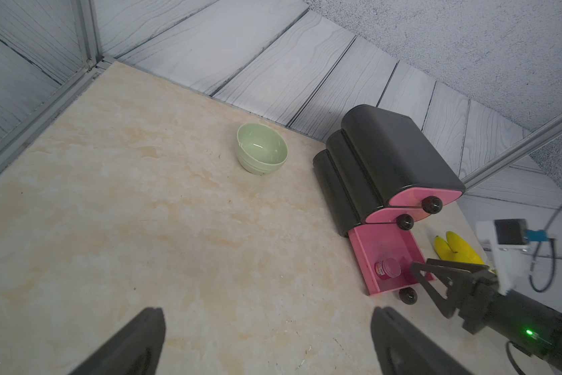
Only counting the approach direction, the pale green bowl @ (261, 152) is forward of the fingertip plane by 41.0cm.
Measured along the approach axis, the fingertips are short of the magenta can by 25.3cm.
The left-right offset of the pale green bowl with respect to the end effector is 0.4cm right.
For alignment with the magenta can, the direction of travel is right.
